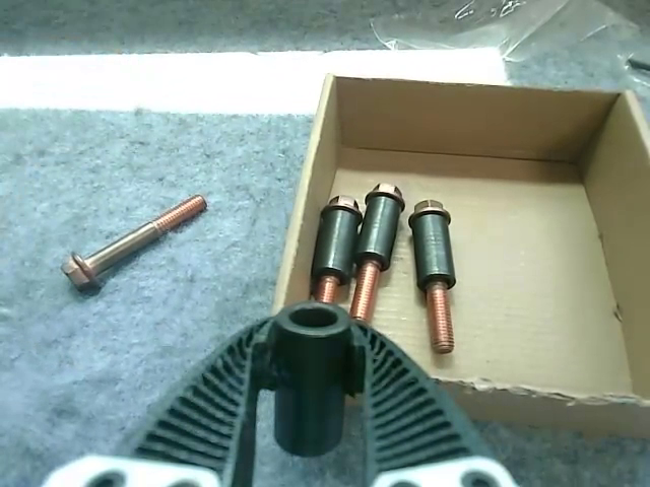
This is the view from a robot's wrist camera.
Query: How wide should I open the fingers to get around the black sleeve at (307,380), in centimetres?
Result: 2.1
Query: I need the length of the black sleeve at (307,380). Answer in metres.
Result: 0.041
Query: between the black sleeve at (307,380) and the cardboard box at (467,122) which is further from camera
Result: cardboard box
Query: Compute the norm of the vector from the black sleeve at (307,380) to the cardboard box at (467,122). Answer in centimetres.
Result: 18.5
